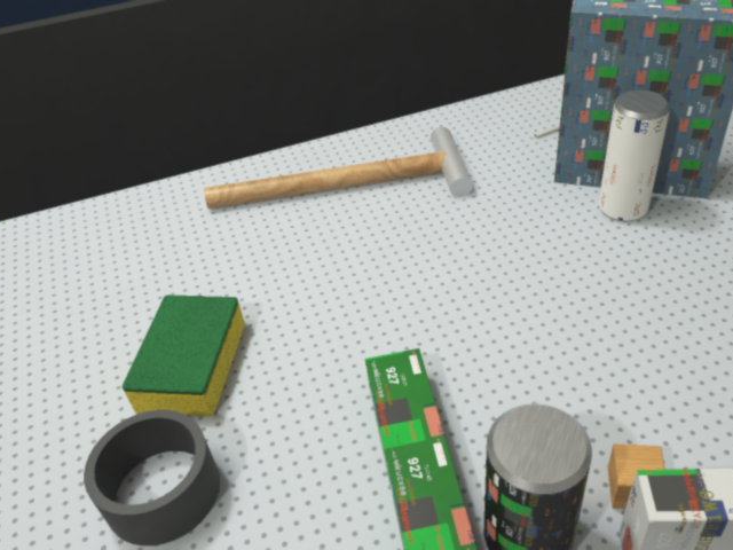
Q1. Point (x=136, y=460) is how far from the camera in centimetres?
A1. The depth at point (x=136, y=460) is 61.9cm.

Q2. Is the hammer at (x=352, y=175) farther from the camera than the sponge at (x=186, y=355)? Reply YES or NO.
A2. YES

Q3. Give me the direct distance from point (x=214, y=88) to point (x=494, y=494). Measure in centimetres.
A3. Straight-line distance, point (x=214, y=88) to point (x=494, y=494): 80.6cm.

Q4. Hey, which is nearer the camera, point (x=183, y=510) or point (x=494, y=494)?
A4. Point (x=183, y=510) and point (x=494, y=494) differ in depth, and the closer of them is point (x=494, y=494).

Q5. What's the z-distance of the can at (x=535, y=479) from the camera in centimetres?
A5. Looking through the camera, the can at (x=535, y=479) is about 44.1cm away.

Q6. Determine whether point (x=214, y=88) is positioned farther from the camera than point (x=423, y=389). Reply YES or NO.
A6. YES

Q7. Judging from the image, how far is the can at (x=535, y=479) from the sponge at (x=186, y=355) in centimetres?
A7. A string stretched from the can at (x=535, y=479) to the sponge at (x=186, y=355) would measure 34.2cm.

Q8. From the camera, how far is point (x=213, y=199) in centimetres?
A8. Along the camera's viewing axis, point (x=213, y=199) is 85.3cm out.

